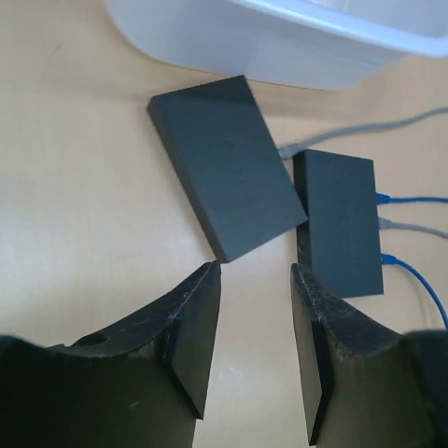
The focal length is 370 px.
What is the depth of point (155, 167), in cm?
32.6
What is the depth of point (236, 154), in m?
0.344
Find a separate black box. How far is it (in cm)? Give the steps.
Position in the image: (209, 125)
Edge pixels: (193, 87), (263, 243)
Apparent span = √((263 - 193)² + (243 - 87)²) = 171 px
Physical span ≈ 15.6 cm
Depth = focal length · physical span / apparent span = 370 · 15.6 / 171 = 33.8 cm
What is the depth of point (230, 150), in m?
0.341
